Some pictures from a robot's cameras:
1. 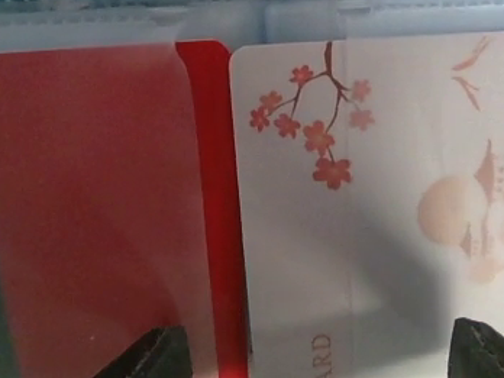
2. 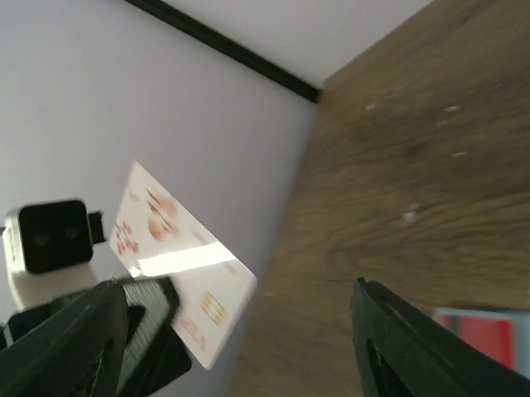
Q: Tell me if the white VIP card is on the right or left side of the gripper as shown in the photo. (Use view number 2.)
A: left
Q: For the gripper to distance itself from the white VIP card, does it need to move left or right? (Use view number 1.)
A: left
